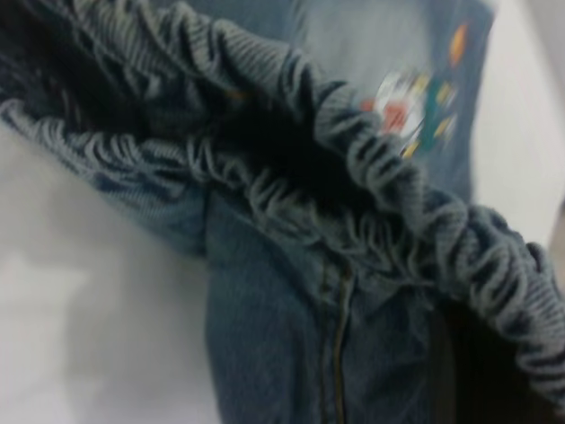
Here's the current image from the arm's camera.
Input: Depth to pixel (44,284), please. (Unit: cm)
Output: 23.9 cm.
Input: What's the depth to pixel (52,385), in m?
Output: About 0.251 m.
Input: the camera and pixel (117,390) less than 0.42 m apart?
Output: yes
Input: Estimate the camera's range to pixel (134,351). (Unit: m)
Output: I'd estimate 0.280 m.
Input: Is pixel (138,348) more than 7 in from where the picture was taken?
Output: yes
